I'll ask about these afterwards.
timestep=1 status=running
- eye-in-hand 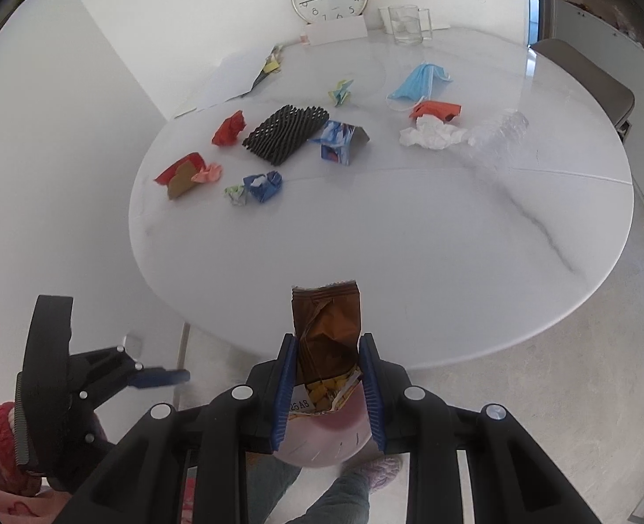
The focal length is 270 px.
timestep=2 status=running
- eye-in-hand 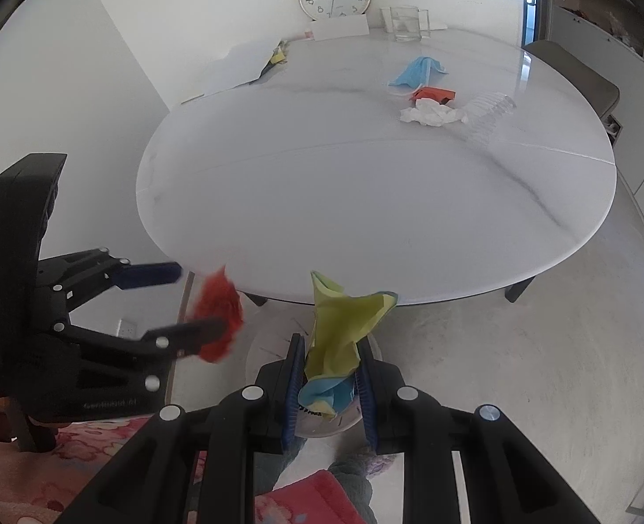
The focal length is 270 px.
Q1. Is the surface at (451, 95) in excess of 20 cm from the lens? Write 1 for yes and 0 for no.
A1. 1

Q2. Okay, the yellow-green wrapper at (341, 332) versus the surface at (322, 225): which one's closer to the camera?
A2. the yellow-green wrapper at (341, 332)

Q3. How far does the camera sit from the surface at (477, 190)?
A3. roughly 28.8 cm

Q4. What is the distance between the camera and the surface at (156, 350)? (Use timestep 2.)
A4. roughly 11.2 cm

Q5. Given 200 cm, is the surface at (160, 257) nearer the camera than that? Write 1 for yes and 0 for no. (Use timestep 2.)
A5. 1

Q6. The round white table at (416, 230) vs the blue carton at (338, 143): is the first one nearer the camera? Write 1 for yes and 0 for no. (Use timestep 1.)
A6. 1

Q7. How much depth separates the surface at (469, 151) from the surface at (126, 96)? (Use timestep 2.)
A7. roughly 45.8 cm

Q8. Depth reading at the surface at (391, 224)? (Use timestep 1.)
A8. roughly 29.5 cm

